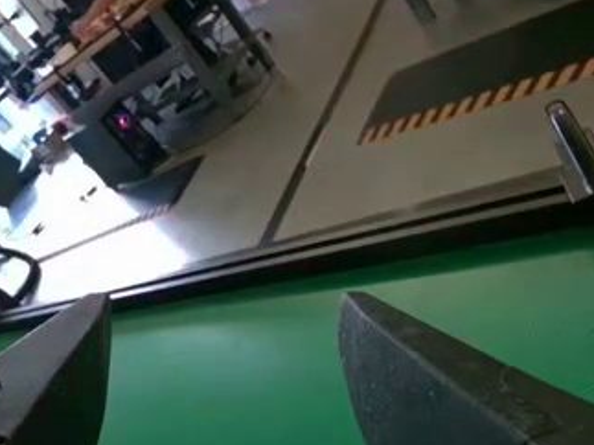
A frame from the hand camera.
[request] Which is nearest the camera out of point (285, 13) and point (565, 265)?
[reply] Point (565, 265).
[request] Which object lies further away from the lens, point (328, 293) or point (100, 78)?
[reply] Point (100, 78).
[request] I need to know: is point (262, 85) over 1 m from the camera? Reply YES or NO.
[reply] YES.
